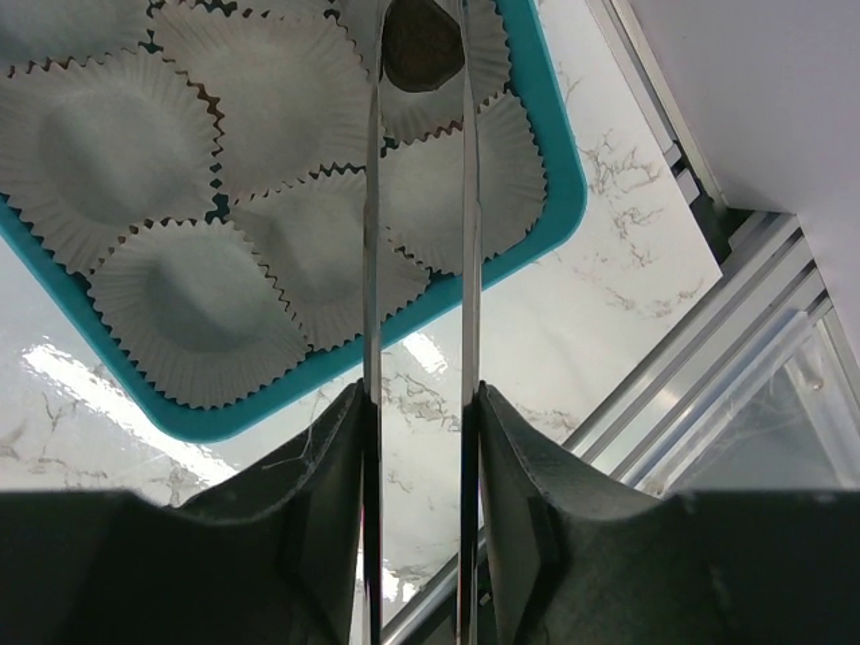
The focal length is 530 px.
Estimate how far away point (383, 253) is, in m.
0.217
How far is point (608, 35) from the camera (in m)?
0.263
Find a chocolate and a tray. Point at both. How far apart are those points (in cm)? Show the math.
Chocolate: pixel (422, 46), depth ≈ 18.3 cm
Tray: pixel (532, 77), depth ≈ 20.4 cm
Difference in the image plane ≈ 4.3 cm
Depth difference = 20.4 − 18.3 = 2.1 cm
Straight-line distance = √(difference in the image plane² + depth difference²) = √(4.3² + 2.1²) = 4.8 cm
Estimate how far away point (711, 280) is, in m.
0.328
